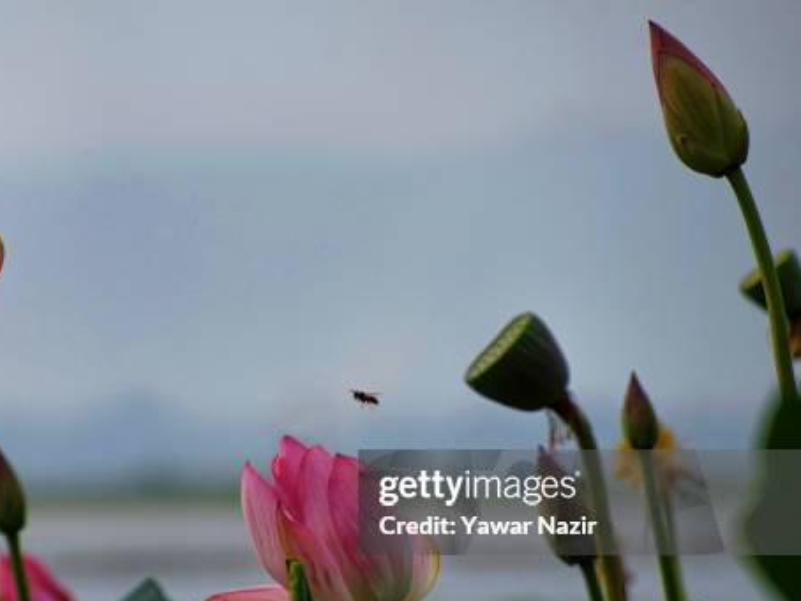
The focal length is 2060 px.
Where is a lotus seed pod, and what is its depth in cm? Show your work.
Position in the image: (521, 367)
Opposite edges: (468, 385), (561, 353)
Apparent span = sqrt((561 - 468)^2 + (385 - 353)^2) = 98 px
True span: about 6.4 cm
Distance = focal length * true span / apparent span = 2060 * 6.4 / 98 = 134.5 cm
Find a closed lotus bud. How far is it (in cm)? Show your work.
Position in the image: (696, 108)
Opposite edges: (651, 22), (727, 171)
Apparent span = sqrt((727 - 651)^2 + (171 - 22)^2) = 167 px
True span: about 11.8 cm
Distance = focal length * true span / apparent span = 2060 * 11.8 / 167 = 145.6 cm
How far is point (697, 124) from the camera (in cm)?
144.7
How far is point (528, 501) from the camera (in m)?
1.37
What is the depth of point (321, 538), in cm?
130.1
